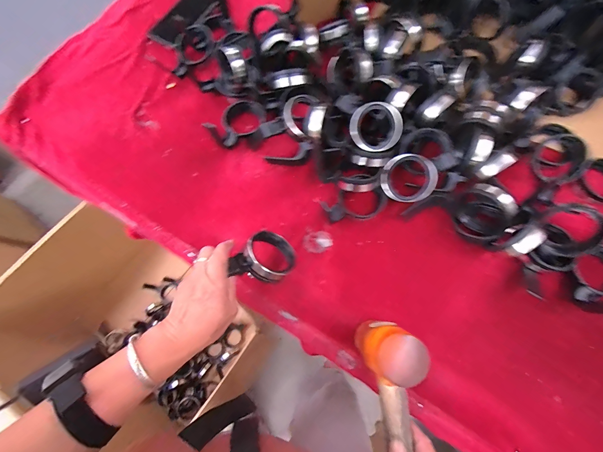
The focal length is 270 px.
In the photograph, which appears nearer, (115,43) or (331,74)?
(331,74)

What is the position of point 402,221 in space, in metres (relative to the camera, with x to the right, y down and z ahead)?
(0.155, -0.007, 0.412)

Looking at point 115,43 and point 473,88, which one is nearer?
point 473,88

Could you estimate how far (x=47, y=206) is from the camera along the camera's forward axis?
4.501 ft

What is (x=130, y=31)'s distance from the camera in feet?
1.877

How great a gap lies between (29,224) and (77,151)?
1345 millimetres

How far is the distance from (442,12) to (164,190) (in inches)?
23.64

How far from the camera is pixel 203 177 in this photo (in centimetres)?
46.7

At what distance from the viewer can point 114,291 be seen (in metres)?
1.013

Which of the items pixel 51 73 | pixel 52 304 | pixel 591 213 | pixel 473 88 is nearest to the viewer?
pixel 591 213

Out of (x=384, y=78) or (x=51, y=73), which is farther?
(x=51, y=73)

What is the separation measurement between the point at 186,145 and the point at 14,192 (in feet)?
4.876

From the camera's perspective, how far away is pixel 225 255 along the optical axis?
31.3 cm

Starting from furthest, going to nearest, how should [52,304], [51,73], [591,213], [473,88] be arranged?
[52,304] → [51,73] → [473,88] → [591,213]

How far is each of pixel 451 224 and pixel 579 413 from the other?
28.1 cm

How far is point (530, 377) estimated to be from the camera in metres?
0.360

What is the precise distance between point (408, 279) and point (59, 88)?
741 mm

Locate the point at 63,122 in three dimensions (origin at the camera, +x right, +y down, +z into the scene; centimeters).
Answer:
(-44.0, -19.1, 49.8)

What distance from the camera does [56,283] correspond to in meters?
0.879

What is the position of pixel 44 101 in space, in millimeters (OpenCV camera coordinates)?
(-490, -237, 513)

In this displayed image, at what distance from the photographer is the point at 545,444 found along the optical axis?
0.338 meters

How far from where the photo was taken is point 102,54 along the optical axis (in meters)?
0.546

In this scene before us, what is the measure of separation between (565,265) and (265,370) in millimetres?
965
